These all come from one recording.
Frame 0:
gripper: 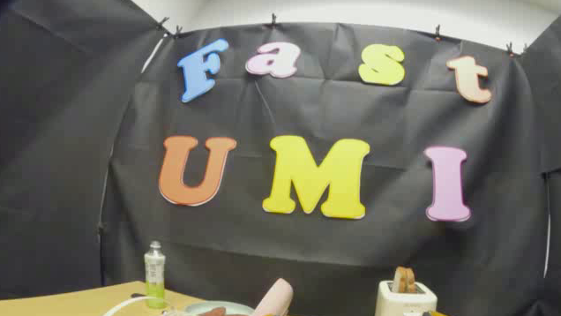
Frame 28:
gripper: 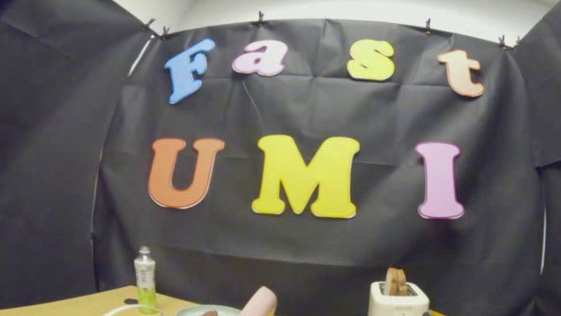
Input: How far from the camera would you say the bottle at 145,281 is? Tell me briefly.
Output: Estimated at 633 mm.
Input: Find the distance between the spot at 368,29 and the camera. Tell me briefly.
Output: Close to 1081 mm.
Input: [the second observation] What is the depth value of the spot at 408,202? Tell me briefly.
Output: Looks like 816 mm.
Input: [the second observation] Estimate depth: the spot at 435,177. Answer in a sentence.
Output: The camera is 824 mm from the spot at 435,177.
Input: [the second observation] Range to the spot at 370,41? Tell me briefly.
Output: 1057 mm from the camera.
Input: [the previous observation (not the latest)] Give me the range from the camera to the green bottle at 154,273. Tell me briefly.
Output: Around 651 mm.
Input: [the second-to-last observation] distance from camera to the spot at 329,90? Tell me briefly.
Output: About 1030 mm.
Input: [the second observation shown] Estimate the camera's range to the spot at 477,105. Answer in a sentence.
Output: It's roughly 860 mm from the lens.
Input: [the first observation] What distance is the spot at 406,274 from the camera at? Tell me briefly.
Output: 536 mm.
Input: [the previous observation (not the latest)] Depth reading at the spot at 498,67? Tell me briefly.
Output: Depth: 922 mm.
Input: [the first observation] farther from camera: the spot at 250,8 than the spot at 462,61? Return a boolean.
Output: True
